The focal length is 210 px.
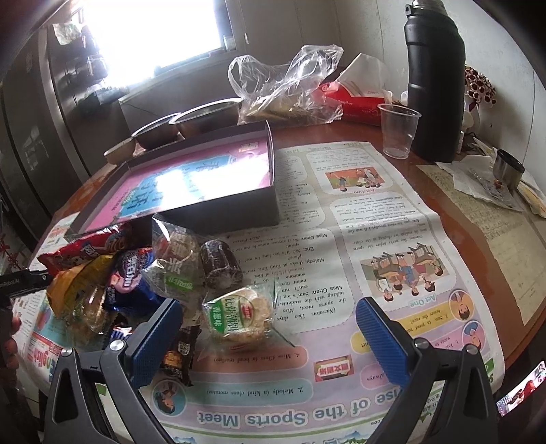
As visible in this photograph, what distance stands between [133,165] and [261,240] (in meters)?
0.36

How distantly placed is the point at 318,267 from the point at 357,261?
31mm

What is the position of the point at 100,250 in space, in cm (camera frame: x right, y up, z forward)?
(-16.3, -1.1, 15.1)

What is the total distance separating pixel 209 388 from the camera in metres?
0.10

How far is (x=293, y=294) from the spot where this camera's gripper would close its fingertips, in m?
0.02

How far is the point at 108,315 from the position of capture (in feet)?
0.41

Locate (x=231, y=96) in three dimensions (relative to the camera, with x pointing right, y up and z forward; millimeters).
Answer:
(-257, 919, 1113)

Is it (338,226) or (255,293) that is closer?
(255,293)

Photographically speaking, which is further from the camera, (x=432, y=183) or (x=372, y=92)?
(x=372, y=92)

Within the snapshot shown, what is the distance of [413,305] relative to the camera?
11.6 centimetres

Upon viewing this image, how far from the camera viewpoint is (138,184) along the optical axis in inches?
11.95

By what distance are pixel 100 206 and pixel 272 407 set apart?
1.226 feet

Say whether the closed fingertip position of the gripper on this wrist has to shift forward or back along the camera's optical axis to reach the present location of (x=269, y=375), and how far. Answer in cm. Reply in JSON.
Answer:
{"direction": "back", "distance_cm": 2.5}

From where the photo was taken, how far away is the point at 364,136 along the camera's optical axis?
0.32 m

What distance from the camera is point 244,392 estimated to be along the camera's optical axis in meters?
0.10

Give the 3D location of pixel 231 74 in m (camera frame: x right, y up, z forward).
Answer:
(-0.075, 0.310, 0.301)

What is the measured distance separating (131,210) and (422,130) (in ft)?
1.45

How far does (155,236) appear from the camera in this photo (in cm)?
14.6

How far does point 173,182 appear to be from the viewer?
0.27 metres

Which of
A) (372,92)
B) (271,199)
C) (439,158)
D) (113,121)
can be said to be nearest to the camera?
(271,199)

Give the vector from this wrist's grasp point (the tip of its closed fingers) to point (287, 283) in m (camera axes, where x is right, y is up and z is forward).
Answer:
(0.010, 0.004, 0.018)

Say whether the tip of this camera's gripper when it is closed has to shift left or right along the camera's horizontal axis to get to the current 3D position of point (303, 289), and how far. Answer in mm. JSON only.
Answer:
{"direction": "right", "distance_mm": 21}

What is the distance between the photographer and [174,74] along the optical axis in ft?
3.01

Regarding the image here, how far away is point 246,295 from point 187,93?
1.43 meters

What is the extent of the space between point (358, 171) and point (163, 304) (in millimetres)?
244

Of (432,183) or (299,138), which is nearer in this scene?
(432,183)

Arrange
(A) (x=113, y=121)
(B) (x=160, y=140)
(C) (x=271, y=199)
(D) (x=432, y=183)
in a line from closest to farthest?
(C) (x=271, y=199)
(D) (x=432, y=183)
(B) (x=160, y=140)
(A) (x=113, y=121)
